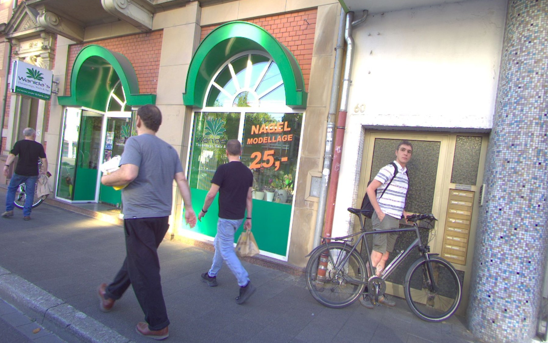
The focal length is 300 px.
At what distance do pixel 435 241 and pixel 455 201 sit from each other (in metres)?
0.56

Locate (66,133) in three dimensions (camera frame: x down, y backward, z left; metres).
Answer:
(-0.91, -7.80, 5.25)

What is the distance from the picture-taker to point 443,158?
389 centimetres

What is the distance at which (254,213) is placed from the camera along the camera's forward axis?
12.1 ft

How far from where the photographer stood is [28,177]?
5873mm

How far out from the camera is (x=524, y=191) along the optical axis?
295cm

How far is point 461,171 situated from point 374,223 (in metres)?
1.29

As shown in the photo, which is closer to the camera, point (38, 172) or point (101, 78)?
point (38, 172)

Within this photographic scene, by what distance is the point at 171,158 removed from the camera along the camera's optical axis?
8.71ft

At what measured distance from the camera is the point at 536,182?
292 centimetres

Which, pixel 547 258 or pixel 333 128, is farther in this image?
pixel 333 128

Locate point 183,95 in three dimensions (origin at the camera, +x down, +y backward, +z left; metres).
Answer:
(-1.30, -5.51, 1.63)

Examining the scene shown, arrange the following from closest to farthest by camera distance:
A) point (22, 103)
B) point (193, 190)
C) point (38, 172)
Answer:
point (193, 190), point (38, 172), point (22, 103)

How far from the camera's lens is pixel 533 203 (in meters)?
2.90

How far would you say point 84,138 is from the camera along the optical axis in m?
7.63

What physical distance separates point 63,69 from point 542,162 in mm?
9611

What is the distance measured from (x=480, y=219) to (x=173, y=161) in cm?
358

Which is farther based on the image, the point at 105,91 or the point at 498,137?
the point at 105,91

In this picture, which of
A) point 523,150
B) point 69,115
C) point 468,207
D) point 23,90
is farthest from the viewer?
point 69,115

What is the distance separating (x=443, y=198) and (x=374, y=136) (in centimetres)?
121

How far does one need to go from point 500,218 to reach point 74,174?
8315 mm

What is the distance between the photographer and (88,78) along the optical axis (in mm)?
7223

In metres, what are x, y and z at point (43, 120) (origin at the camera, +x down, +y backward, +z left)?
(-1.32, -8.29, 6.18)
